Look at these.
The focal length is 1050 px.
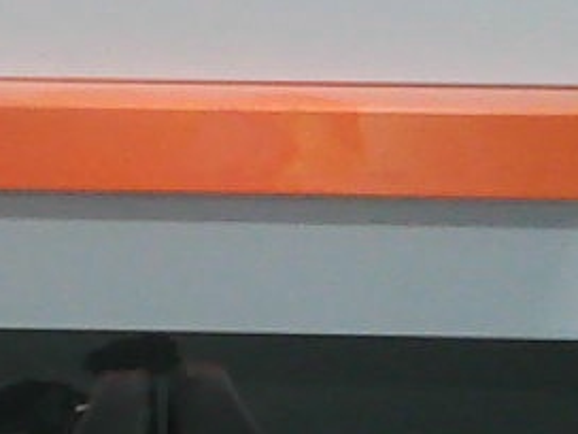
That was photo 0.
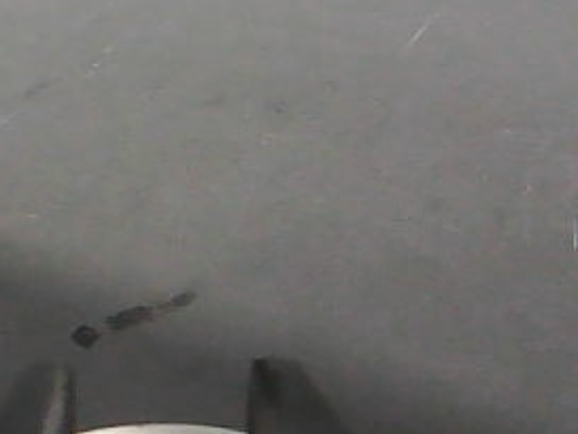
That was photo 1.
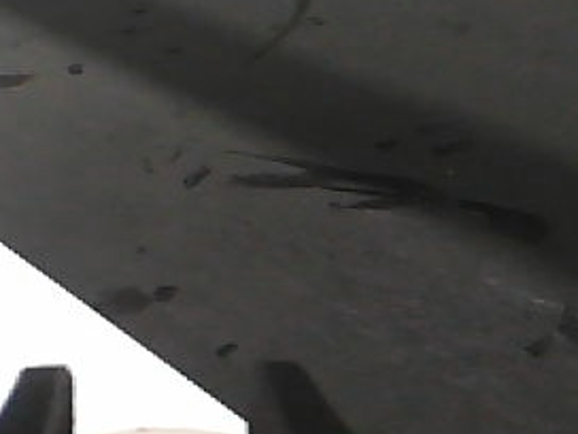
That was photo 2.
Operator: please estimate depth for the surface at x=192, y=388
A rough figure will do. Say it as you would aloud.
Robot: Three hundred seven millimetres
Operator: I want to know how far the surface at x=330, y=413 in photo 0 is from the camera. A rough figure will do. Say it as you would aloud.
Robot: Four hundred eighteen millimetres
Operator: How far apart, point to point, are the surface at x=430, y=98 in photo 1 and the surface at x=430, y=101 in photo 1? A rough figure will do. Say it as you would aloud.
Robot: Two millimetres
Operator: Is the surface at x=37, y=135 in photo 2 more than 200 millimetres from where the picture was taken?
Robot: Yes
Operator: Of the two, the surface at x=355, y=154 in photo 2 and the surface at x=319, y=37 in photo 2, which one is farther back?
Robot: The surface at x=319, y=37 in photo 2
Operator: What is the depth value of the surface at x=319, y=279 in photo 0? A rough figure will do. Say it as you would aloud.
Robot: Two hundred fifty-eight millimetres
